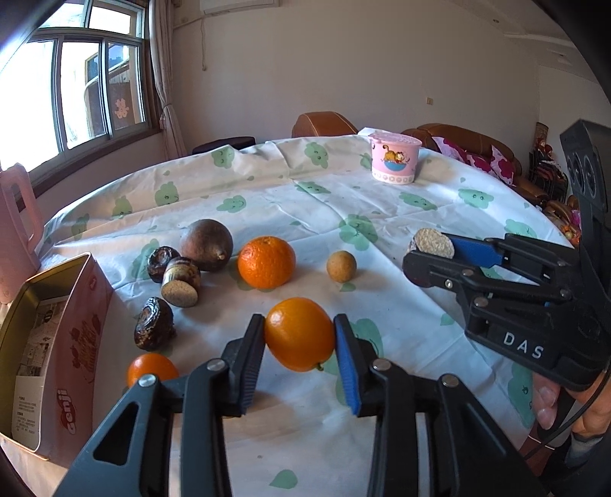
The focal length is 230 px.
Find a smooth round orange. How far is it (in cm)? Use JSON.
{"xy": [300, 333], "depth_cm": 10.3}
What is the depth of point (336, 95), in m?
1.960
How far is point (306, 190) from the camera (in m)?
0.350
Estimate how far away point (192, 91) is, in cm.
176.0
